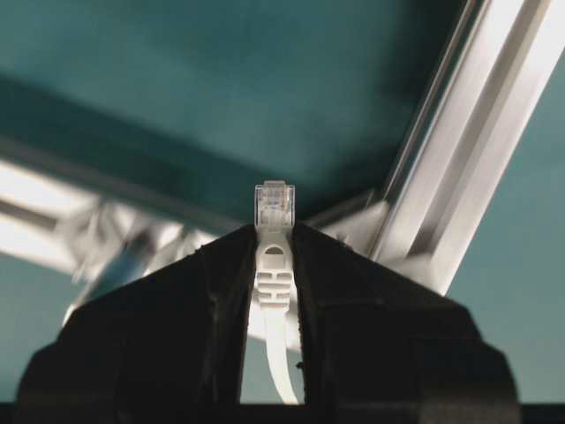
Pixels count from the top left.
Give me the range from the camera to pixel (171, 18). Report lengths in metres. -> It's roughly 0.210 metres from the lens.
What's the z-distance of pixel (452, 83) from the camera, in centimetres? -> Maybe 17.8 centimetres.
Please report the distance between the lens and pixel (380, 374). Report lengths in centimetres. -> Roughly 7.3 centimetres.
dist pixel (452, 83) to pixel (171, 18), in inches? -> It's about 4.1 inches.
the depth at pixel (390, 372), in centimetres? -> Looks like 7.4 centimetres.
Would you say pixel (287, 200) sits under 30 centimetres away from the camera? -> Yes.
